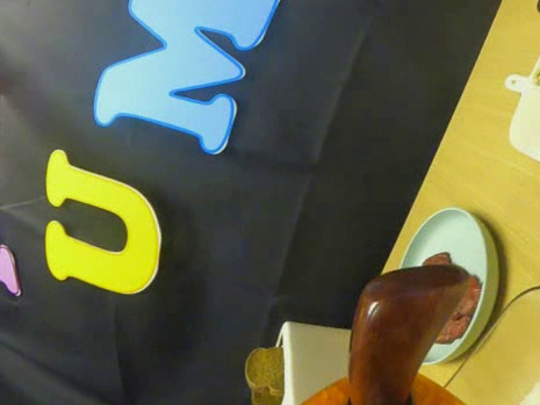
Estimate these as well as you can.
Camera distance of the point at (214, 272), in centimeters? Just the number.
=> 78.5
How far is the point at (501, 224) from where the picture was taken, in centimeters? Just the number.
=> 35.7
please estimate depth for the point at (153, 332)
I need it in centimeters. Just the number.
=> 87.3
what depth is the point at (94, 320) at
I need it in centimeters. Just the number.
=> 88.6
